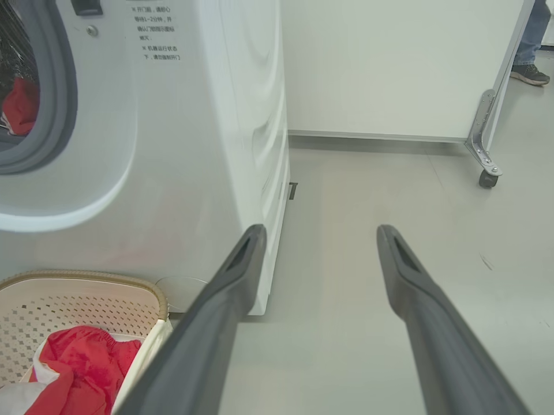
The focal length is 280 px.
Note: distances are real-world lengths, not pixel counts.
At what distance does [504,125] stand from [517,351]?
996 millimetres

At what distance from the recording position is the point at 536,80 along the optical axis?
145.4cm

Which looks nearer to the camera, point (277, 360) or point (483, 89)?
point (277, 360)

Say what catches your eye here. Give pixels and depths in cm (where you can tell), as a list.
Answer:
- white panel (396, 63): 70.7 cm
- grey floor (518, 241): 55.0 cm
- dark shoe (529, 74)
- washing machine (172, 144): 27.7 cm
- small black caster wheel (487, 178): 70.0 cm
- metal bracket (480, 124): 75.4 cm

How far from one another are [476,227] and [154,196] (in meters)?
0.659

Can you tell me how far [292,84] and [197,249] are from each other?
0.595 m

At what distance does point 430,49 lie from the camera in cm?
67.4

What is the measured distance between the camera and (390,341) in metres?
0.417

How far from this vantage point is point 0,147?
34.9 cm

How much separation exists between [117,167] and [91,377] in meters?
0.284

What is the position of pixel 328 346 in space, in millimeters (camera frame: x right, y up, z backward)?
(81, -221, -425)

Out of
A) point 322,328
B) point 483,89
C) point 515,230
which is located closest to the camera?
point 322,328

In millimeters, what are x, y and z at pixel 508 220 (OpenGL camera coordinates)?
(548, -28, -605)

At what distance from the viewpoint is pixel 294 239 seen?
632mm

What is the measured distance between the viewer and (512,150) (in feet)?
2.841

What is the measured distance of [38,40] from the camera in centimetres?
25.5

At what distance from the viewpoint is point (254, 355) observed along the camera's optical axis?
0.428m
